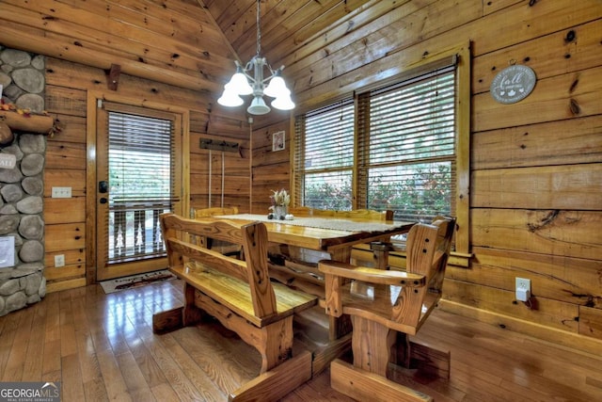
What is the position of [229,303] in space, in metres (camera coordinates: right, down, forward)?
(-0.37, 0.52, 1.47)

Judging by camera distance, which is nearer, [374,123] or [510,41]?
[510,41]

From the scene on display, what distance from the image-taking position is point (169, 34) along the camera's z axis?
11.2 ft

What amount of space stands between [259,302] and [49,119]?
2.79 m

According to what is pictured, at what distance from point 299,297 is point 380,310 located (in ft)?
1.52

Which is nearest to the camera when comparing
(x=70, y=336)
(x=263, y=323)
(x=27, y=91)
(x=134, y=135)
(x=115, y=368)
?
(x=263, y=323)

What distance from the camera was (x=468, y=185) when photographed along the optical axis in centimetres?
221

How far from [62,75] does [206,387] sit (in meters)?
3.33

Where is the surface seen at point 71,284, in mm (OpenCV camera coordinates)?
(-2384, 871, 3002)

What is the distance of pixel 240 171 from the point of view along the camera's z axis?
4293 mm

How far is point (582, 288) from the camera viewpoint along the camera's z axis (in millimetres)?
1790

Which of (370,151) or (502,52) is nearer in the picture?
(502,52)

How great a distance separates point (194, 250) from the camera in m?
1.73

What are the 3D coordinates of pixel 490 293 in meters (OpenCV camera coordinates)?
(1.41, 0.69, 2.15)

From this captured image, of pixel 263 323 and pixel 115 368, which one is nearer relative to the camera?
pixel 263 323

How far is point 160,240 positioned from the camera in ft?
11.9

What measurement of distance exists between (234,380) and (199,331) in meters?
0.64

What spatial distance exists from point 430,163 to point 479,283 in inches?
40.0

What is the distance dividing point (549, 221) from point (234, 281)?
207 centimetres

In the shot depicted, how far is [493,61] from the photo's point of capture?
2088 mm

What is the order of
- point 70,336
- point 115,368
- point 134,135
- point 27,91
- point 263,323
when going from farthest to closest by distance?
1. point 134,135
2. point 27,91
3. point 70,336
4. point 115,368
5. point 263,323

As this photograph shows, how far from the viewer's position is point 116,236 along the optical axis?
131 inches

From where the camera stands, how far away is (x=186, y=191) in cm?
378
